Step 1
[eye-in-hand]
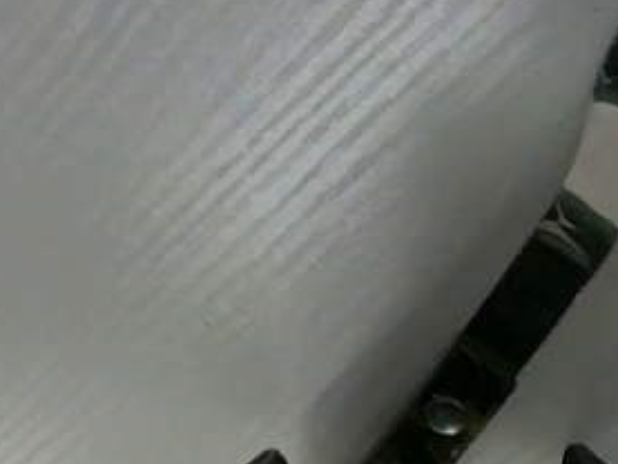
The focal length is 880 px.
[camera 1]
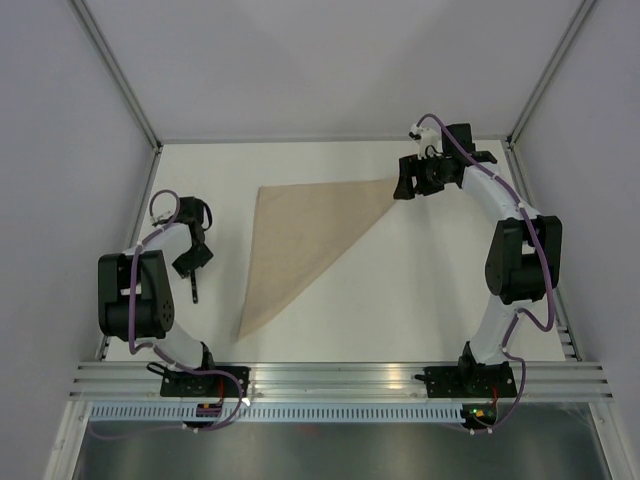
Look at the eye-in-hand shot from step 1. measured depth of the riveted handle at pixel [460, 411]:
136mm
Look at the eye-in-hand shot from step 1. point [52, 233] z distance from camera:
157mm
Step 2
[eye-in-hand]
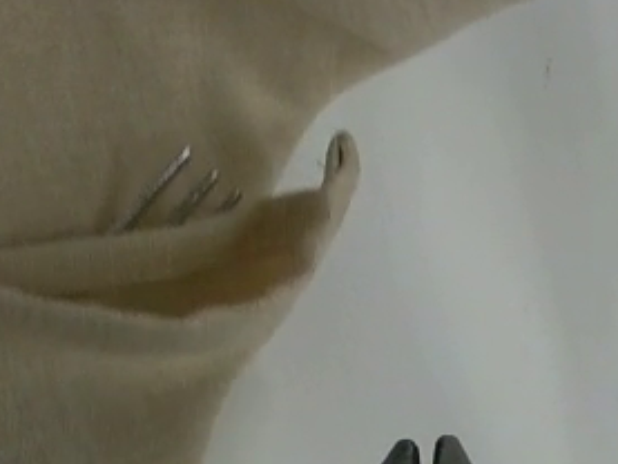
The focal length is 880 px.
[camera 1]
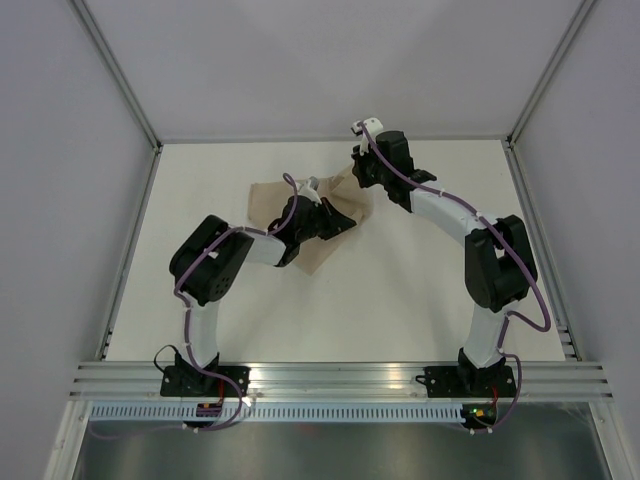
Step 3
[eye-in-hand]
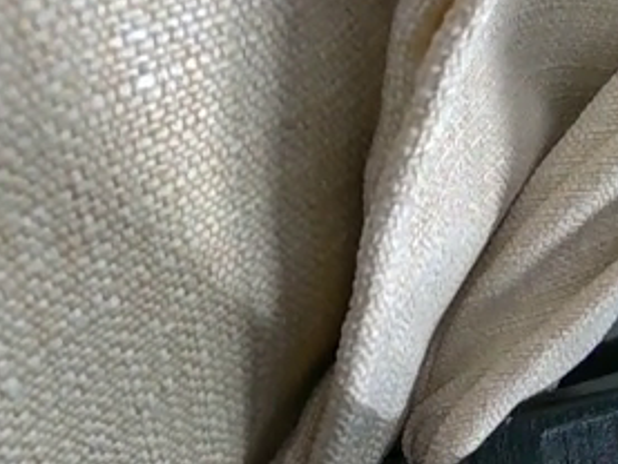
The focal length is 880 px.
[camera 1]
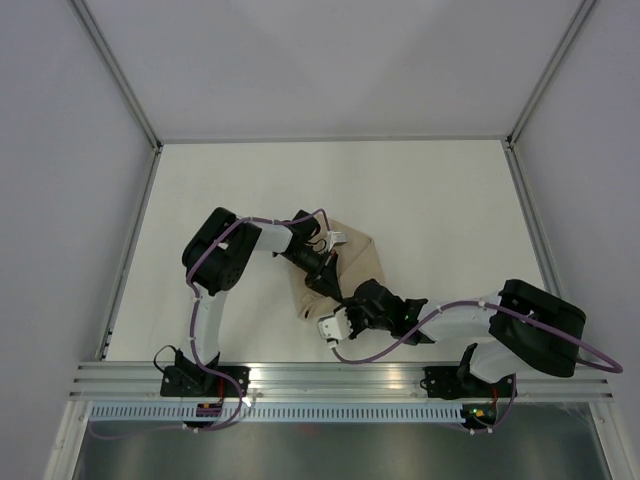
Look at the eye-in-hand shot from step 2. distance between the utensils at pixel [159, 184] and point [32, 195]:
26mm
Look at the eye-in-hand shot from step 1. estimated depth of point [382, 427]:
149mm
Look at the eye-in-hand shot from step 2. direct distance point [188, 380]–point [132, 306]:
19mm
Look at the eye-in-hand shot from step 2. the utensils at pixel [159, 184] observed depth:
179mm
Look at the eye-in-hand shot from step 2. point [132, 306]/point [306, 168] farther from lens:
point [306, 168]
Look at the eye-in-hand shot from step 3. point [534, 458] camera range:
142mm
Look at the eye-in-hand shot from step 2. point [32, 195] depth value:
161mm
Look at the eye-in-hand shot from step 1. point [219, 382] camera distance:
156mm
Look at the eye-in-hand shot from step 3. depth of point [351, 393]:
112mm
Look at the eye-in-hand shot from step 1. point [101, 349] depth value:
161mm
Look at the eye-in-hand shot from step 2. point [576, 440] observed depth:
311mm
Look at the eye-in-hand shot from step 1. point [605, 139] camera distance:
126mm
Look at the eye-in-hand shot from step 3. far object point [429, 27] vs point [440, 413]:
point [440, 413]
